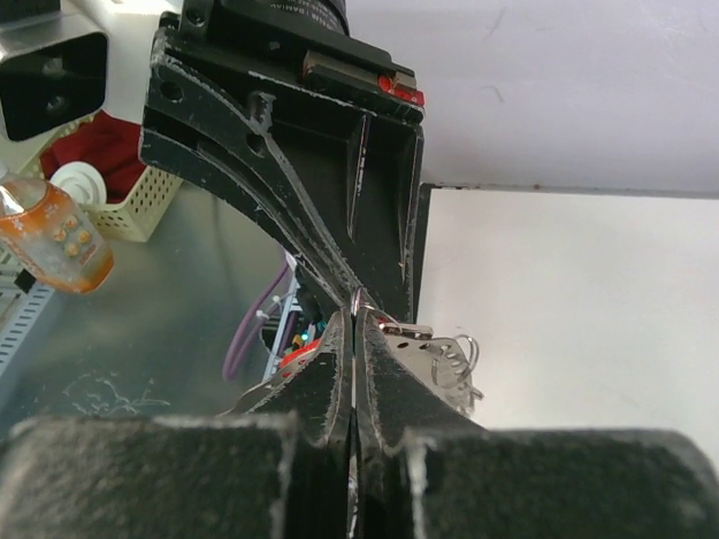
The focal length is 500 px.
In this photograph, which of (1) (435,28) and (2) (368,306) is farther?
(1) (435,28)

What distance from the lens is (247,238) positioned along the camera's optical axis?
2.298 ft

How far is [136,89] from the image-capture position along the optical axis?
19.2 cm

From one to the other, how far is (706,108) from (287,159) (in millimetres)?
669

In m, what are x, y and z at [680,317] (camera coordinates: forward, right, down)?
(0.559, 0.364, 0.055)

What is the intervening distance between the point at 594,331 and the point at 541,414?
0.401 feet

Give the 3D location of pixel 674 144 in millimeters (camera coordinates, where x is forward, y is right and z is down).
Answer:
(672, 432, -172)

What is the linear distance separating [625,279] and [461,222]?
21.4 centimetres

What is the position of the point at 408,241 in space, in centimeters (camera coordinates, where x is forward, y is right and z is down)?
(18.6, 1.8, -1.0)

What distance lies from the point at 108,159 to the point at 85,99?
642 millimetres

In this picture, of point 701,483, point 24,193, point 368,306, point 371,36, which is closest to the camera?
point 701,483

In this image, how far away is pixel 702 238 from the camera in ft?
2.042

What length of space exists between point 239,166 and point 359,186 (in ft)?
0.146

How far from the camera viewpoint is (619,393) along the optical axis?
0.514m

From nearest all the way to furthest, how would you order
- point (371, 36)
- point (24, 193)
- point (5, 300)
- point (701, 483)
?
point (701, 483) < point (24, 193) < point (371, 36) < point (5, 300)

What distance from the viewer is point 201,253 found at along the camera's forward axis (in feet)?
2.275

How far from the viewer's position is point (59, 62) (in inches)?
6.67

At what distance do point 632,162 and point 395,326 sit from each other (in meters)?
0.679

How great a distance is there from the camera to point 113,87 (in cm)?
19.4

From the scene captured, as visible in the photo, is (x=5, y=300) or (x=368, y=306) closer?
(x=368, y=306)

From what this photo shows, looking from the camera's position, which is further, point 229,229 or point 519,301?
point 229,229

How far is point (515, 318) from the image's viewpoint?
581 millimetres

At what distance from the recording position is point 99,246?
2.130 feet
